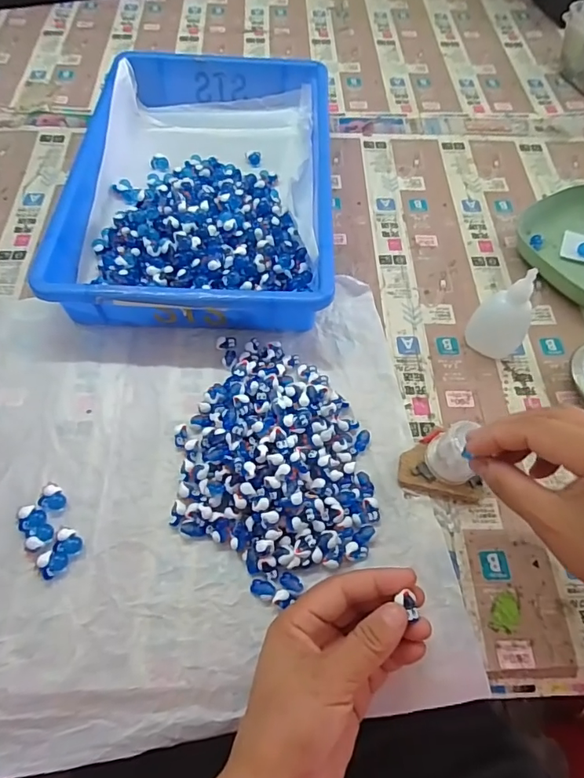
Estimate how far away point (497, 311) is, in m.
0.384
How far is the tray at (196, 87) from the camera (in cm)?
49.5
